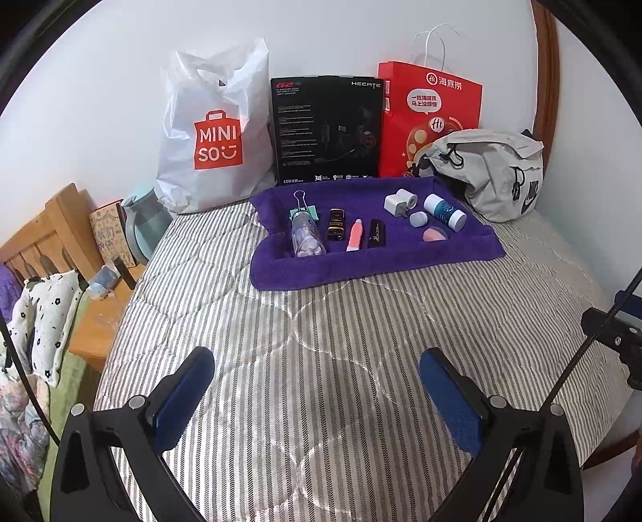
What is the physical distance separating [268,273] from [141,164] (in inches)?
20.79

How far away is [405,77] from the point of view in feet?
1.025

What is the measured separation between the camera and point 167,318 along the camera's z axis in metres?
0.267

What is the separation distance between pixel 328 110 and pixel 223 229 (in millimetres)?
290

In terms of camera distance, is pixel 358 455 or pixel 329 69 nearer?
pixel 358 455

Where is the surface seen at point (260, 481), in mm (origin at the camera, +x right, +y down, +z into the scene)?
(-46, 163, 144)

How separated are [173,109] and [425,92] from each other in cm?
46.0

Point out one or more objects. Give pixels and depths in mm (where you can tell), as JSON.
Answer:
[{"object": "wooden headboard", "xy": [44, 237]}, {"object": "black headset box", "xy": [326, 129], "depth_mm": 405}, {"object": "red paper bag", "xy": [431, 117], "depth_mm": 367}, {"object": "pink tube", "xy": [354, 236], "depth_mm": 337}, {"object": "dark brown tube", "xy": [336, 225], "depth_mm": 359}, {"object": "white-capped blue jar", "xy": [445, 211], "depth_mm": 358}]

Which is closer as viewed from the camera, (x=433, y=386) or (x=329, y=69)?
(x=433, y=386)

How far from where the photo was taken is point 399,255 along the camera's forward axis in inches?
11.36

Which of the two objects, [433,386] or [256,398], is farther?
[256,398]

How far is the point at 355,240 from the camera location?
33.0 centimetres

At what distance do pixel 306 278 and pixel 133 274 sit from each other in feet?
1.929

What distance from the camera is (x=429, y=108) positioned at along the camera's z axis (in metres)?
0.354

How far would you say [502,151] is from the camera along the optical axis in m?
0.303

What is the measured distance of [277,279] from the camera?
0.282 metres

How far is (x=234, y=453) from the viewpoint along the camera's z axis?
0.161 m

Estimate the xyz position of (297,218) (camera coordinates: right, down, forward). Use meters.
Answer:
(-0.028, -0.083, 0.336)
